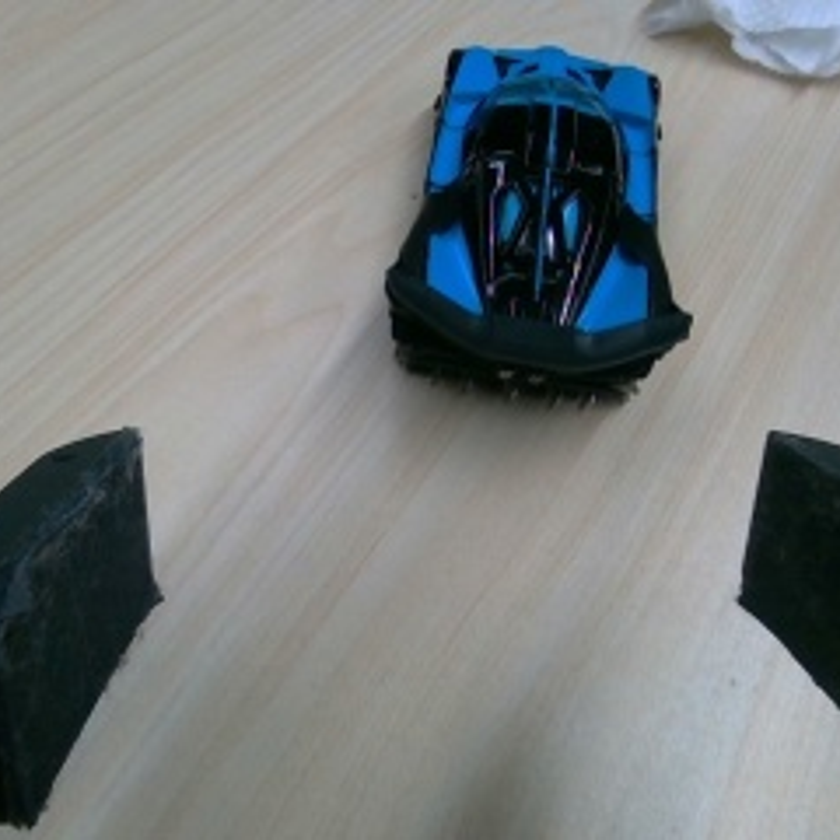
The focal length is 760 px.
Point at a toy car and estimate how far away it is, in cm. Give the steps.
Position in the image: (526, 281)
Endpoints: (423, 196), (658, 250)
Size in pixels = sqrt((658 - 423)^2 + (250 - 196)^2) = 241 px
Real size ≈ 6.1 cm
Depth = focal length * real size / size in pixels = 760 * 6.1 / 241 = 19.2 cm
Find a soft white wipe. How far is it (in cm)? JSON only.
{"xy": [806, 36], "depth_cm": 27.2}
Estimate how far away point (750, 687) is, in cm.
15.5
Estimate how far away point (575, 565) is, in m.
0.169
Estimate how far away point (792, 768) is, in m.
0.146
